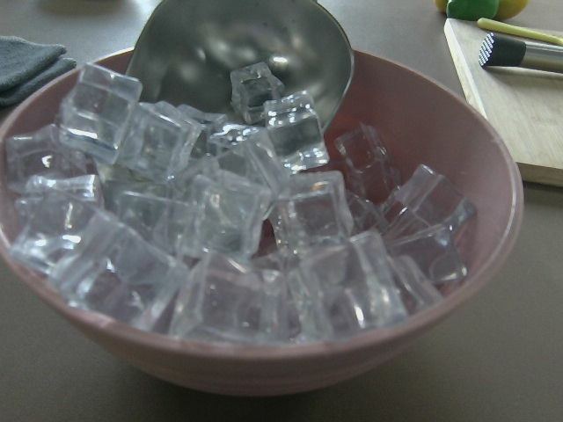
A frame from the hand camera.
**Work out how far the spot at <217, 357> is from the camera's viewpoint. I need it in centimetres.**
10.0 centimetres

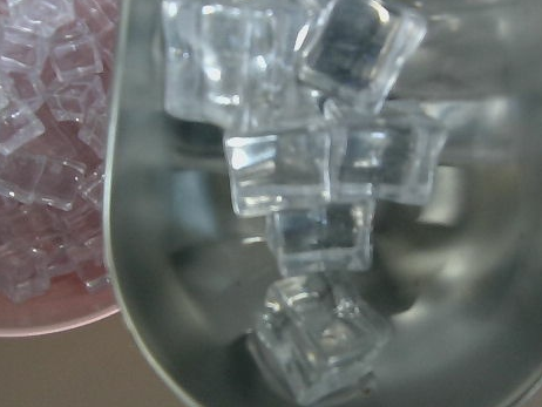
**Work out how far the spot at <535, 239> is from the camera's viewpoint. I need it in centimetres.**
12.4 centimetres

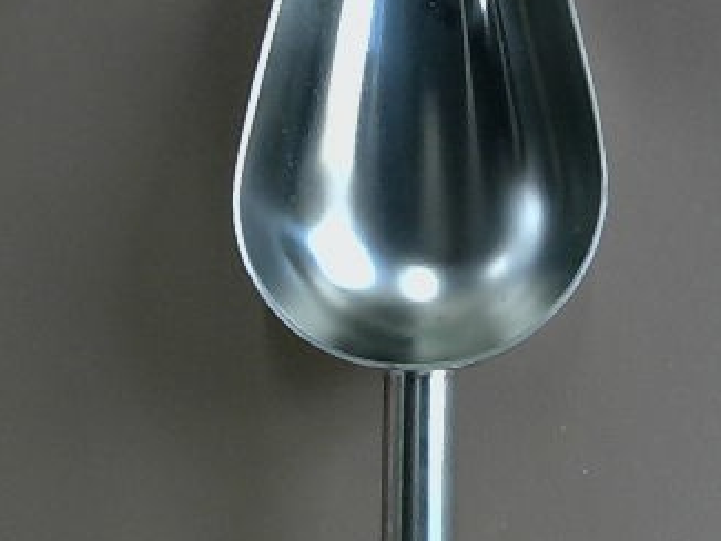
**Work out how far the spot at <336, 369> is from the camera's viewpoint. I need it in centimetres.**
31.0 centimetres

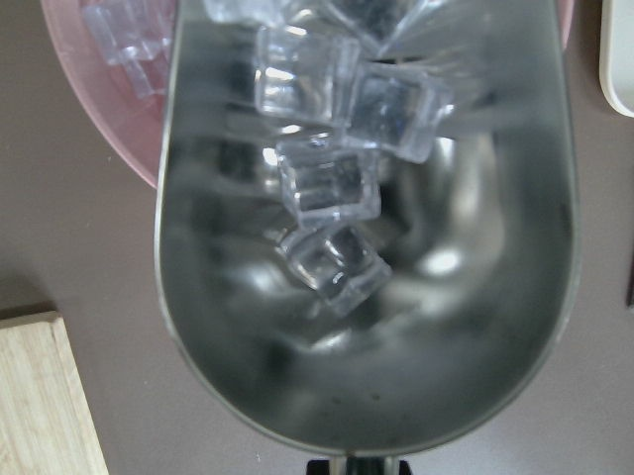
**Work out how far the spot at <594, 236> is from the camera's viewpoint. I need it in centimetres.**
32.5 centimetres

